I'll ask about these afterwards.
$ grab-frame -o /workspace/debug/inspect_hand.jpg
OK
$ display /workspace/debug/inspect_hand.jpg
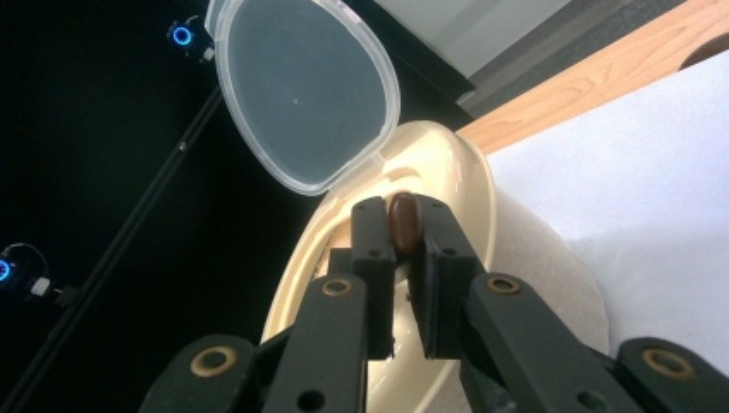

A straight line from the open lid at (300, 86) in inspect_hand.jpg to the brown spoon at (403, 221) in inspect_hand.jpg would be 6.7 in long.
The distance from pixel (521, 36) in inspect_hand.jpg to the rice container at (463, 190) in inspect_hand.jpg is 76.9 in.
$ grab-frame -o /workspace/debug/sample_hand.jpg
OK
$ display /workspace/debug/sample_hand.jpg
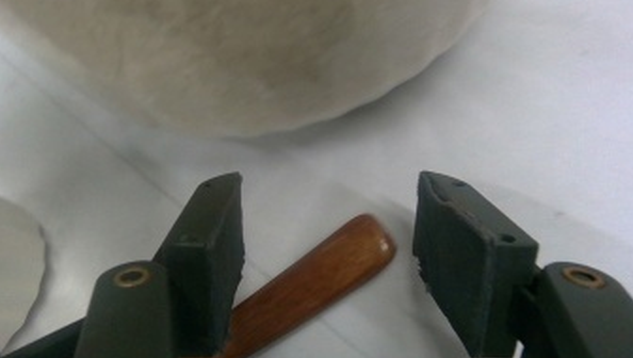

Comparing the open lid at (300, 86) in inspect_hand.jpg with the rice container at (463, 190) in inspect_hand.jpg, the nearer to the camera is the rice container.
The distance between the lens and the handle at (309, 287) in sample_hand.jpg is 4.3 in.
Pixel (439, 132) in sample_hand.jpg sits 5.1 in from the camera.
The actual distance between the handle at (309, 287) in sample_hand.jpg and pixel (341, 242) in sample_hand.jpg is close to 0.6 in.
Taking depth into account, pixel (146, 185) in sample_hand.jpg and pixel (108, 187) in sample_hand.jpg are 0.6 in apart.
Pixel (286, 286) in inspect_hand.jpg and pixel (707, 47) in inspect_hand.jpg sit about 14.3 in from each other.
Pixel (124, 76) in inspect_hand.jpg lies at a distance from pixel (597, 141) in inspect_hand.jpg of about 52.3 in.
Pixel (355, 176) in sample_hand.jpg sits 5.0 in from the camera.
